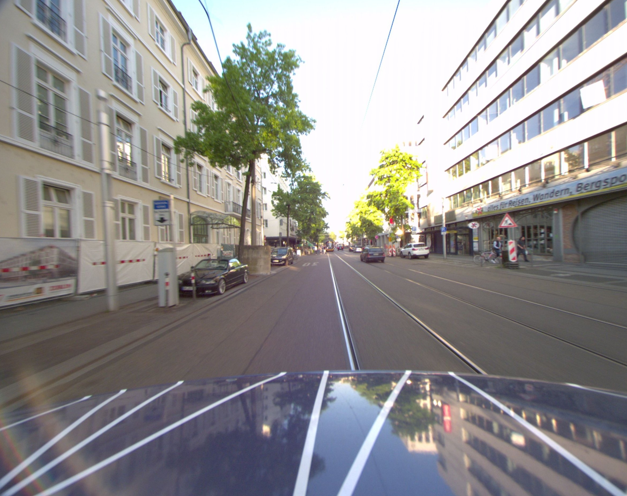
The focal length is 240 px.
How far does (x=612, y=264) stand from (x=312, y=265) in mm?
18602

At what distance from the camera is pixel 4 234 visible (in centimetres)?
745

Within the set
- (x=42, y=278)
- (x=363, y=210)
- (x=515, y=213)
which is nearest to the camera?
(x=42, y=278)

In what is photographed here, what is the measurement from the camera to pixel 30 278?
7285mm

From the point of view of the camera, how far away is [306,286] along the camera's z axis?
34.7 feet

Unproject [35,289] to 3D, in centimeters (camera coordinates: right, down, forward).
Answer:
(-788, 119, 739)

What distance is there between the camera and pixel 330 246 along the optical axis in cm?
7586

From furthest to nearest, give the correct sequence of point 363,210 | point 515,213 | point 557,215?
point 363,210
point 515,213
point 557,215

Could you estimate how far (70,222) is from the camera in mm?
9396

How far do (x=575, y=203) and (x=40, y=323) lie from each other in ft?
75.9

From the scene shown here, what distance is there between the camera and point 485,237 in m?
21.2

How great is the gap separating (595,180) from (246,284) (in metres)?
18.2

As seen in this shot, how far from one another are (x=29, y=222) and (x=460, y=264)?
72.1 ft

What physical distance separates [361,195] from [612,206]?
4232 cm

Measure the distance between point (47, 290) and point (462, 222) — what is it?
95.8ft

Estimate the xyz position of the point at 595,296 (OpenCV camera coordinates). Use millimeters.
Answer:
(8170, 1394, 6541)

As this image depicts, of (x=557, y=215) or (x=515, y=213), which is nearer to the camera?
(x=557, y=215)

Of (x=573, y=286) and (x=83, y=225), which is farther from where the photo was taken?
(x=83, y=225)

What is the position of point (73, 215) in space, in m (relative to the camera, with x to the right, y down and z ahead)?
(-8.70, -1.19, 9.40)

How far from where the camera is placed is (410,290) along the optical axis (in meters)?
8.39

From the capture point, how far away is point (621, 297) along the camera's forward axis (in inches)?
251

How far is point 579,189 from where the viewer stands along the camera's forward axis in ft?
40.2

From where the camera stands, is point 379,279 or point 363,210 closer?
point 379,279
